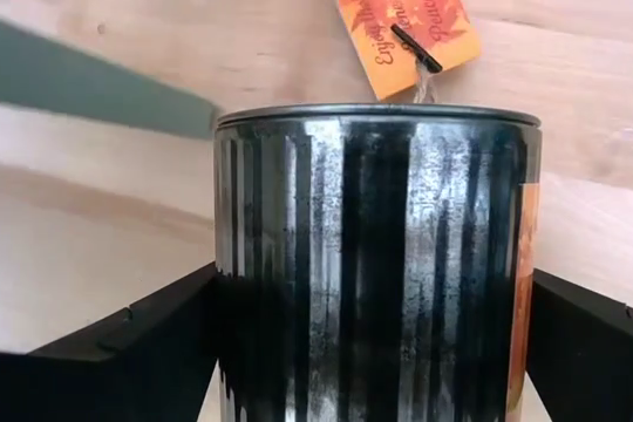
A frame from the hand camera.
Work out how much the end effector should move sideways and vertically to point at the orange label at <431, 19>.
Right by 0.023 meters, up by 0.074 meters.
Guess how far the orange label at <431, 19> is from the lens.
0.126 meters.
